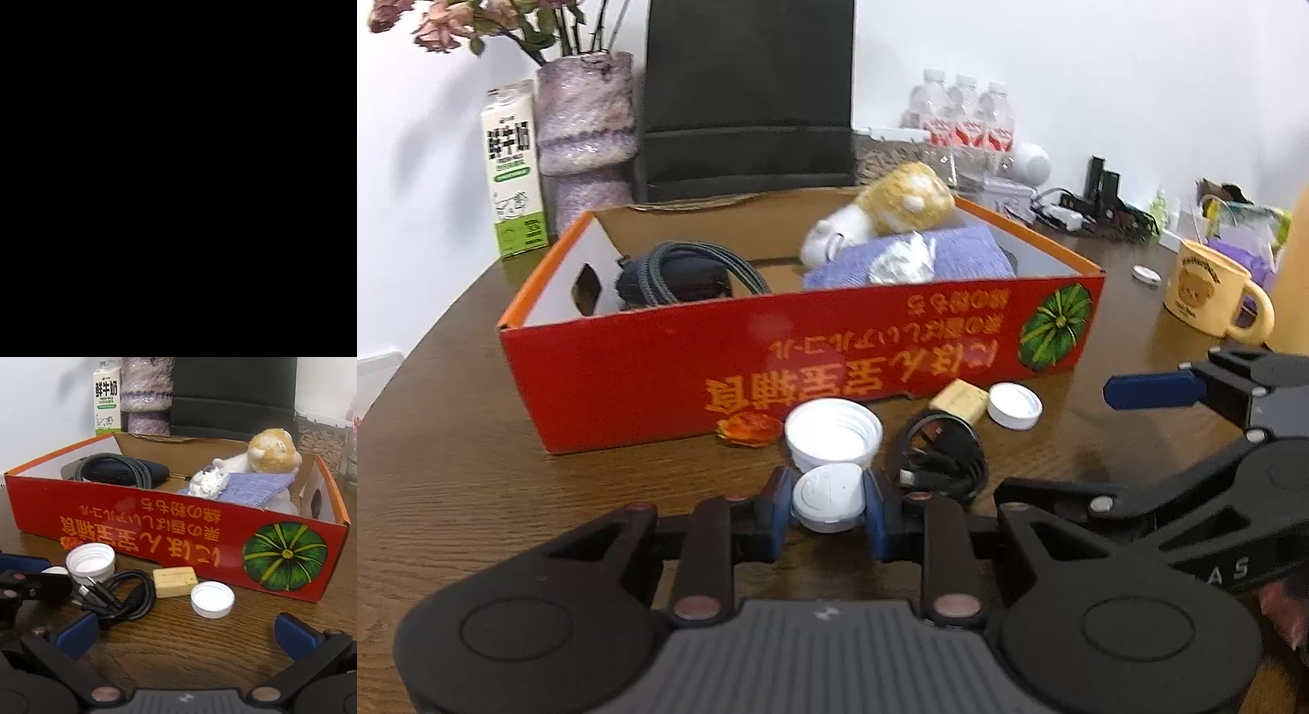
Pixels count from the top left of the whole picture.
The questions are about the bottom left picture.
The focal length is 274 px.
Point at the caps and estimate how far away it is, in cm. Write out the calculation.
Position in the image: (212, 599)
Endpoints: (190, 595), (233, 604)
Size in pixels = √((233 − 190)² + (604 − 595)²) = 44 px
Real size ≈ 3.1 cm
Depth = focal length × real size / size in pixels = 274 × 3.1 / 44 = 19.3 cm
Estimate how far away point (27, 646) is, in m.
0.07
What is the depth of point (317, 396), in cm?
49.9
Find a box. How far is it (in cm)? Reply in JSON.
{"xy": [172, 537], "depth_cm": 20.8}
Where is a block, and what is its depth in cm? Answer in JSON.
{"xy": [175, 576], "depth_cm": 20.5}
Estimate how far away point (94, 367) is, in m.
0.65
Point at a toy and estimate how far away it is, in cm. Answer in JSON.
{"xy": [271, 454], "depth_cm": 26.8}
